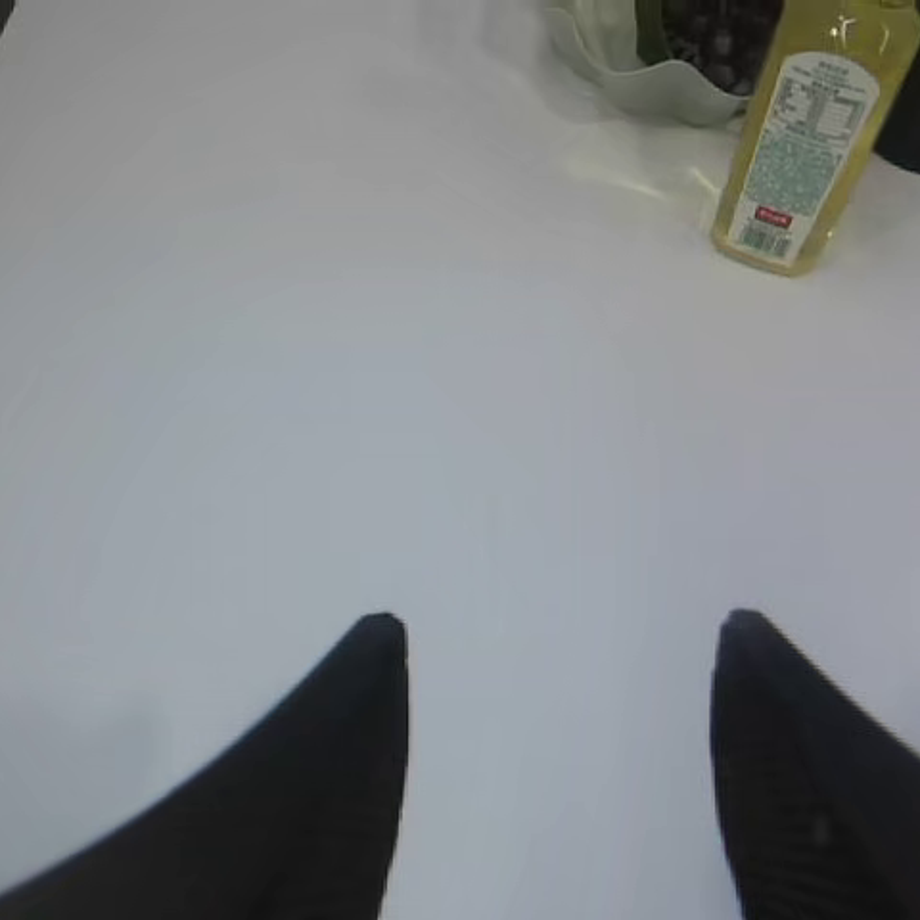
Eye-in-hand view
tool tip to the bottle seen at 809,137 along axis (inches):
13.9
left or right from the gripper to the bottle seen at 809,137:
right
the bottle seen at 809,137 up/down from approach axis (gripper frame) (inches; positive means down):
-1.6
